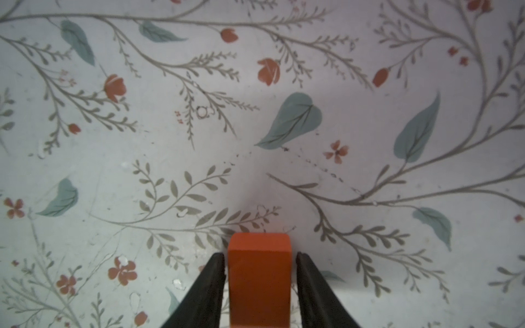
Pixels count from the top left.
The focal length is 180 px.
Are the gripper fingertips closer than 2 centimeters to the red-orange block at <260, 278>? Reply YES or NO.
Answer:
YES
